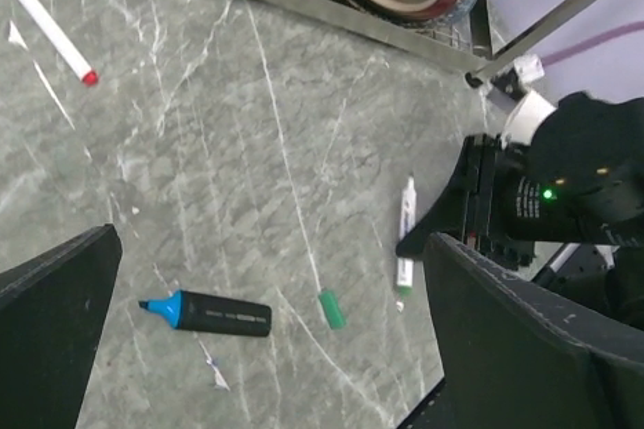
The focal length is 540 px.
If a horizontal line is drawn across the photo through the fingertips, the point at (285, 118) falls above it.
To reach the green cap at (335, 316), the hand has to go right.
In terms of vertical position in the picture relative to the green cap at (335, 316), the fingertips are further up.
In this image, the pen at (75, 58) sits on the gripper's left.
